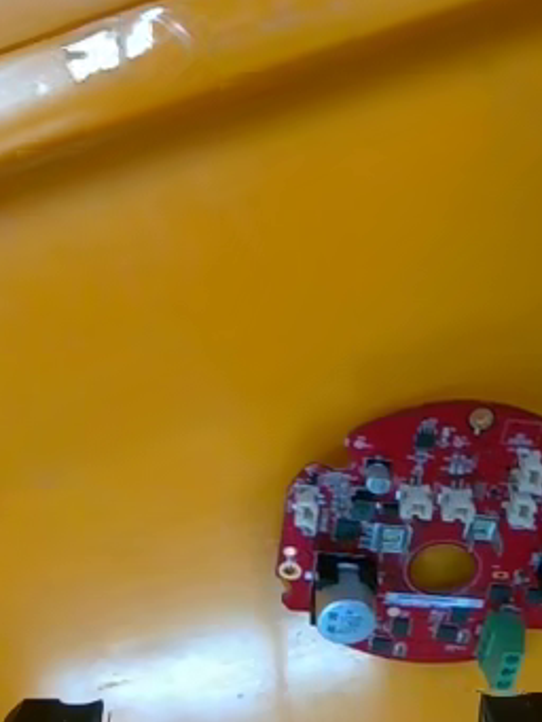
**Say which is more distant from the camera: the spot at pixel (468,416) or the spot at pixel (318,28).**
spot at pixel (468,416)

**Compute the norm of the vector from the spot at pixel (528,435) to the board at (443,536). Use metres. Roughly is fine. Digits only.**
0.04

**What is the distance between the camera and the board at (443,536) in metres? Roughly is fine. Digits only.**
0.23

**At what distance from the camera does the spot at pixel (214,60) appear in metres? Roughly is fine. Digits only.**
0.13

